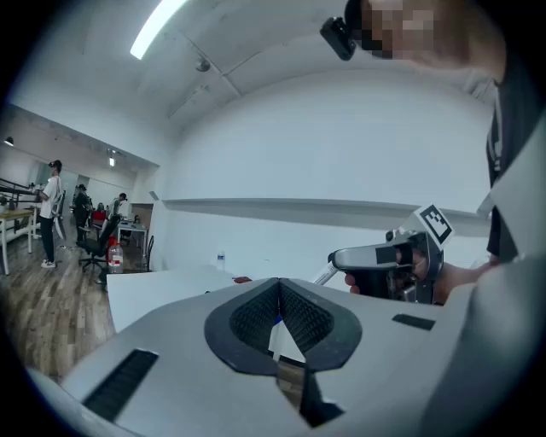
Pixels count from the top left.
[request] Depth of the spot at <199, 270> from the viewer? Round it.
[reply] ~1.1 meters
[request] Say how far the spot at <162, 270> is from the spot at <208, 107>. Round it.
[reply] ~3.0 meters
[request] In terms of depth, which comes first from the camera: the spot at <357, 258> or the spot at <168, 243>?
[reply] the spot at <357, 258>
